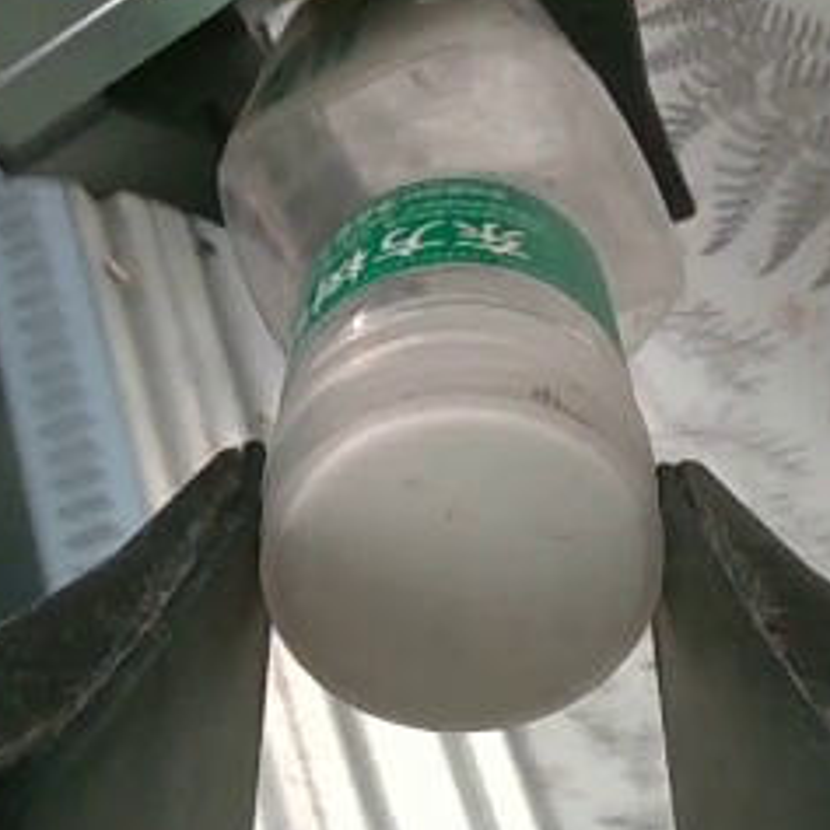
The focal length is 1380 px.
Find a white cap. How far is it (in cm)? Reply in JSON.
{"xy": [460, 495], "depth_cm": 13.0}
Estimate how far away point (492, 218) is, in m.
0.169
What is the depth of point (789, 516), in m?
0.419
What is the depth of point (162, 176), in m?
0.228
